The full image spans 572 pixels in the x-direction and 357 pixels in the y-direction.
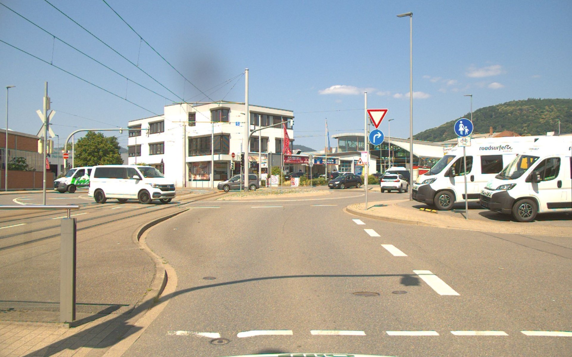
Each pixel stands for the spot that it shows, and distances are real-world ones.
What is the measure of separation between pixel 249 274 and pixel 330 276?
1.25 m

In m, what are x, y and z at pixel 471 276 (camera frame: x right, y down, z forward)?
(2.73, 1.46, 7.27)

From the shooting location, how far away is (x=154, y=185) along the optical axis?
24.7m

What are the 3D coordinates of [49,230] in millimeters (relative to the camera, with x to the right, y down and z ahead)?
(-6379, 1384, 12715)

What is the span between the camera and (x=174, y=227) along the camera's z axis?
1438 centimetres

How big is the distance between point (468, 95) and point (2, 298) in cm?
4916

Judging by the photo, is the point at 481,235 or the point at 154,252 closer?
the point at 154,252

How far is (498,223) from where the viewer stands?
15.1m

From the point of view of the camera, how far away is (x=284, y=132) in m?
61.1

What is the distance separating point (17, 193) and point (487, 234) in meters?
42.3

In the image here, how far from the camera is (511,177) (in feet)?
52.6

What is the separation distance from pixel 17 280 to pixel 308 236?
7.01 meters

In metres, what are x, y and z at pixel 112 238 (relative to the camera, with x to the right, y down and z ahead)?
(-3.99, 1.35, 10.77)

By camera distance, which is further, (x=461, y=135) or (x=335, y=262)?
(x=461, y=135)

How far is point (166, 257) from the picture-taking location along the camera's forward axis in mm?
8920

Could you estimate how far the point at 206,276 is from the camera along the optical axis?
725 cm

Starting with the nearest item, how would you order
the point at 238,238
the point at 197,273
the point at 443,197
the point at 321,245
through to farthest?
the point at 197,273
the point at 321,245
the point at 238,238
the point at 443,197

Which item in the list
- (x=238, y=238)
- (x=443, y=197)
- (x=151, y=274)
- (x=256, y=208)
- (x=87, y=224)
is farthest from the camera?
(x=256, y=208)

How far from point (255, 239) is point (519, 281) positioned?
626 centimetres

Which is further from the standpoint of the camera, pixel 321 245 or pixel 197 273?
pixel 321 245

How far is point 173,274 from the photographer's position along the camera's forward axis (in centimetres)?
741

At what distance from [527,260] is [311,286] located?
176 inches

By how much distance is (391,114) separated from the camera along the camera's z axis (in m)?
18.5
